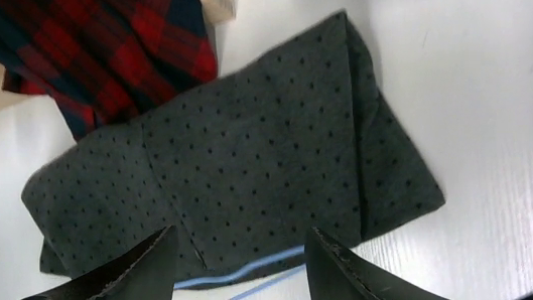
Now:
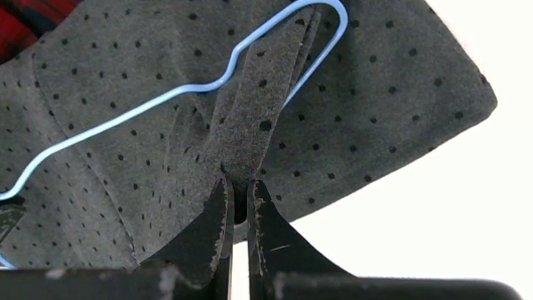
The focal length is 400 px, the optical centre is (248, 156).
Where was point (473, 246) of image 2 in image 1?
[435, 253]
